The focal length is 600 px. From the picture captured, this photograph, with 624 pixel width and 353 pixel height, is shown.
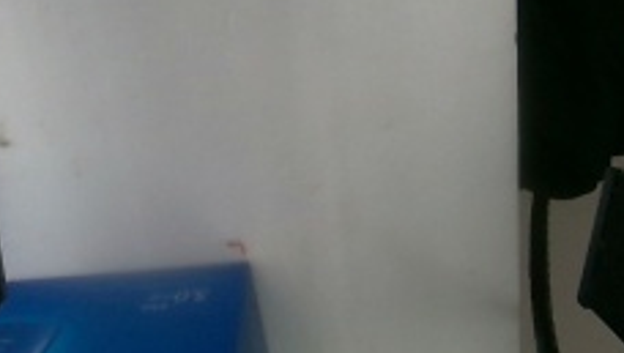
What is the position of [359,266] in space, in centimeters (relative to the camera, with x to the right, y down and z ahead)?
(2.4, 4.9, 33.0)

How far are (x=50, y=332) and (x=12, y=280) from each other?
0.07 metres

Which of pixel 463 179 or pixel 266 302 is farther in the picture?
pixel 266 302

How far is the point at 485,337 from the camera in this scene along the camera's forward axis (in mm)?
353

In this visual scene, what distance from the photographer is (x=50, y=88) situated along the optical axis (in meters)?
0.28

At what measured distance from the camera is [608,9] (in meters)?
0.36

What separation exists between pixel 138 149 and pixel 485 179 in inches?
6.94

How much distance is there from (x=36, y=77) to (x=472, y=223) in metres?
0.23

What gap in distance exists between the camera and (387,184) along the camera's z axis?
1.019 ft

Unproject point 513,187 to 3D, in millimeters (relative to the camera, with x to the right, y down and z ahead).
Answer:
(99, 5, 313)

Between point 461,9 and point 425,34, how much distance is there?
0.02 metres

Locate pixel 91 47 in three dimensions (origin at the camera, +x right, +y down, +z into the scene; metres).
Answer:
(-0.107, -0.062, 0.276)

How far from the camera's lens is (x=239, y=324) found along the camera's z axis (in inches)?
11.11

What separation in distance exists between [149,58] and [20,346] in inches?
6.04

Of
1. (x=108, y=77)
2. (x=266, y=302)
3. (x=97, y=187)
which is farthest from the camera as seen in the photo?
(x=266, y=302)

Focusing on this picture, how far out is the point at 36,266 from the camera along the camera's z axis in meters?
0.33

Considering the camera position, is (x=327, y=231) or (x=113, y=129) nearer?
(x=113, y=129)

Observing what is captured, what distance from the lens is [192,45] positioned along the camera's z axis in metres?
0.28

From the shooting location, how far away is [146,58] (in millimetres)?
279

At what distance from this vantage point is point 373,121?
0.972 feet

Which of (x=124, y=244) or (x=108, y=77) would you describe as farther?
(x=124, y=244)

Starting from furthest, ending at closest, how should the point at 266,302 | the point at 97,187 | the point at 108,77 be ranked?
the point at 266,302 > the point at 97,187 > the point at 108,77

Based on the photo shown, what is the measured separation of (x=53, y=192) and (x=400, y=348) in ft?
0.71
